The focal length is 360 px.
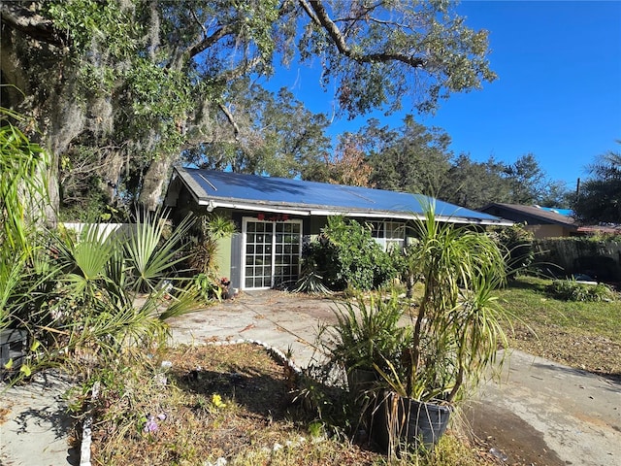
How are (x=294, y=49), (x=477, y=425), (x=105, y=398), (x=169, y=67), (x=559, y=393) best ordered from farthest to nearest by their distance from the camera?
(x=294, y=49) > (x=169, y=67) > (x=559, y=393) > (x=477, y=425) > (x=105, y=398)

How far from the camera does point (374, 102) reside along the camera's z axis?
9.98 metres

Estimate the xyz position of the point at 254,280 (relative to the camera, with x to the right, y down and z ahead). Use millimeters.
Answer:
(-1570, 1324, 10109)

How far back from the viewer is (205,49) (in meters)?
10.5

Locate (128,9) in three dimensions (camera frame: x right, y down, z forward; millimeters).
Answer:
(-3191, -3923, 6301)

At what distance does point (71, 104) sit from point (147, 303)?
17.1 ft

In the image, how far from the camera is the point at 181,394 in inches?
130

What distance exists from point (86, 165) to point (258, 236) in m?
7.41

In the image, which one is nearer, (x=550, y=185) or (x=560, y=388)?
(x=560, y=388)

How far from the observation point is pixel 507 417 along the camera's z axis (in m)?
3.48

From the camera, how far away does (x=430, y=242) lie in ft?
8.78

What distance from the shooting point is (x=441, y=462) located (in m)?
2.63

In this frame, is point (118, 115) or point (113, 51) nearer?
point (113, 51)

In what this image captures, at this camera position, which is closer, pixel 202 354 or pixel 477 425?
pixel 477 425

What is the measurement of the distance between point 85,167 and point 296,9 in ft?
29.1

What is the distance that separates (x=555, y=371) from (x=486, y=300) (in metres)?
3.44

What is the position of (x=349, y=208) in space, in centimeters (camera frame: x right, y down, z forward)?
(119, -75, 1085)

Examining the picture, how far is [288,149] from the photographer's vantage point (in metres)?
26.1

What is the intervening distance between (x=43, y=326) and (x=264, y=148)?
16.3 m

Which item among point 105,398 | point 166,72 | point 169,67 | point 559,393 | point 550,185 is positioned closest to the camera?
point 105,398

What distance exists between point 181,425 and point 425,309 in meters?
2.12

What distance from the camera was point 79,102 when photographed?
21.0ft

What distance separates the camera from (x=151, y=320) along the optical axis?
3102 millimetres
